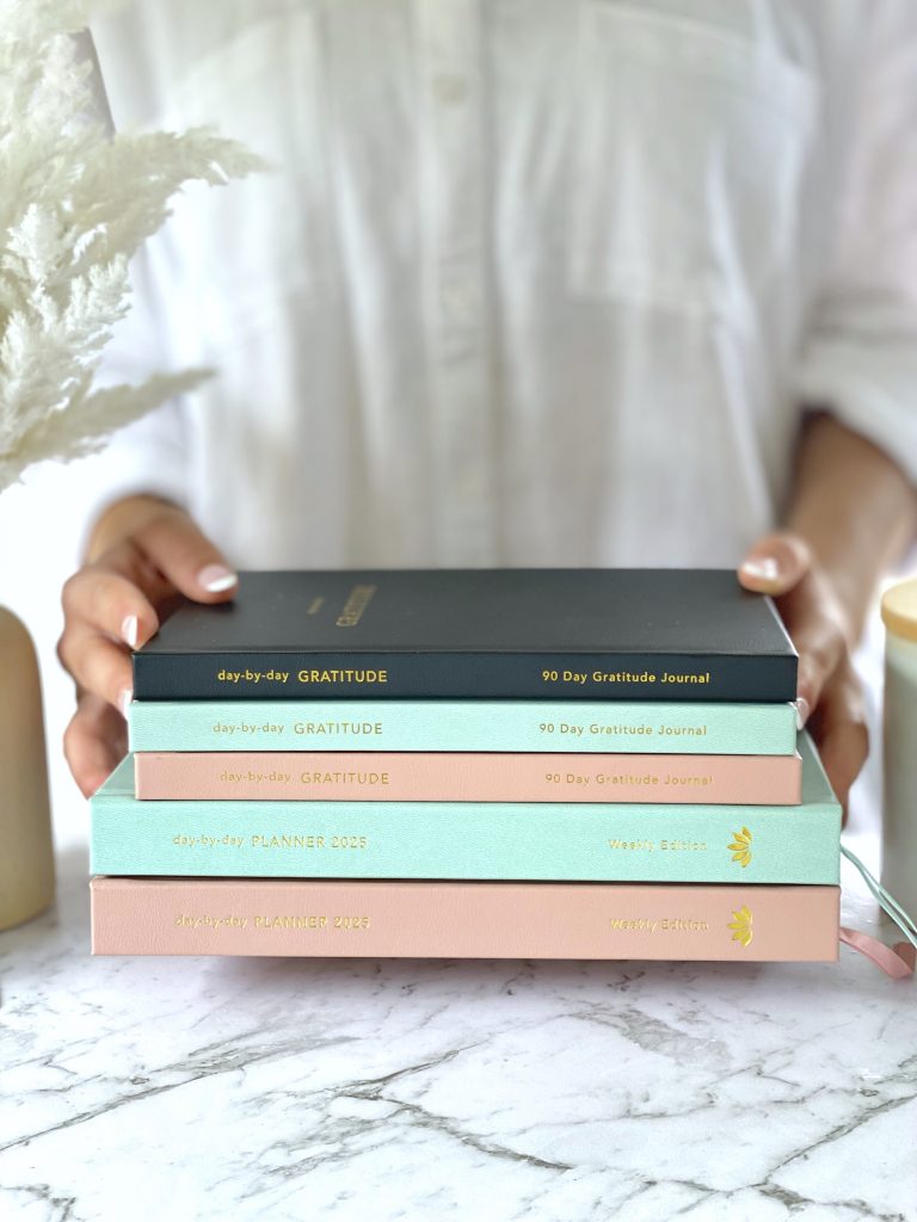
The book spine @ column 465, row 921 is roughly 19 mm across.
Seen from the camera, the book spine @ column 465, row 921 lies at a depth of 599 mm.
Tip to tip, the book spine @ column 465, row 921 measures about 216 mm.
Judging from the image, the black book cover @ column 475, row 637 is about 187 mm long.
The mint green planner @ column 469, row 838 lies at roughly 593 mm from the camera.
